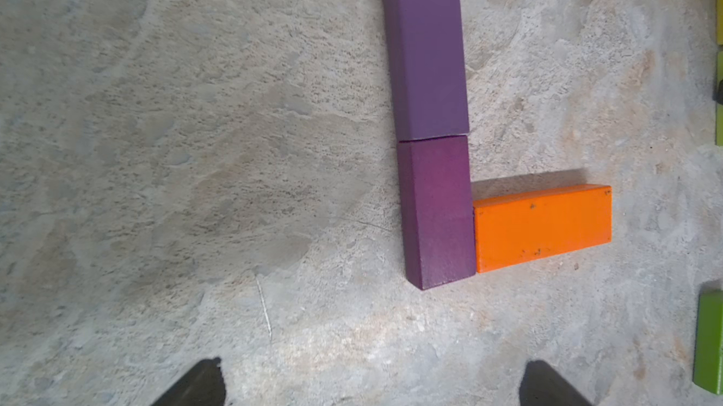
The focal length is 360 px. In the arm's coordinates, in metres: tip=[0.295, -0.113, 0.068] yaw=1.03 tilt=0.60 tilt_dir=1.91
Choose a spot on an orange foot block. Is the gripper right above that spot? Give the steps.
Orange foot block: at (543, 223)
Spot straight below the gripper: (320, 298)
Offset right in the image: about 0.103 m
Offset up in the image: about 0.022 m
Image right, in the arm's axes = (cos(yaw), sin(yaw)) = (cos(1.03), sin(1.03)) = (0.515, 0.857)
Image up, in the arm's axes = (-sin(yaw), cos(yaw)) = (-0.857, 0.515)
Move = offset right * image right + offset up * image up = 0.103 * (0.515, 0.857) + 0.022 * (-0.857, 0.515) = (0.034, 0.100) m
Target = tip + move = (0.295, -0.113) + (0.034, 0.100) = (0.329, -0.013) m
Length of the move = sqrt(0.034^2 + 0.100^2) = 0.106 m
Lined up (within 0.02 m)? 0.106 >= 0.02, so no
